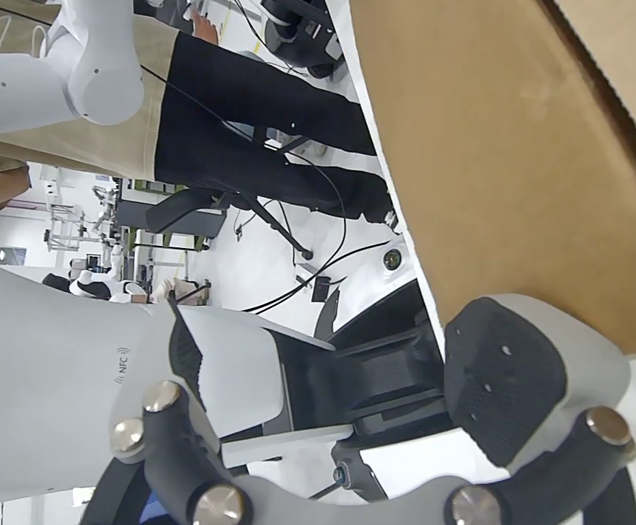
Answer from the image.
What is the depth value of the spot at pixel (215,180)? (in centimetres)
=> 85 cm
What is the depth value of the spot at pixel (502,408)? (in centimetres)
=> 8 cm
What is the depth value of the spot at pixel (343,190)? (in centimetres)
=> 99 cm
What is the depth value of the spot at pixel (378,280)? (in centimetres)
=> 80 cm
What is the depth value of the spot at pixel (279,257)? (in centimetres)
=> 198 cm
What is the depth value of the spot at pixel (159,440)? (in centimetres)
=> 7 cm
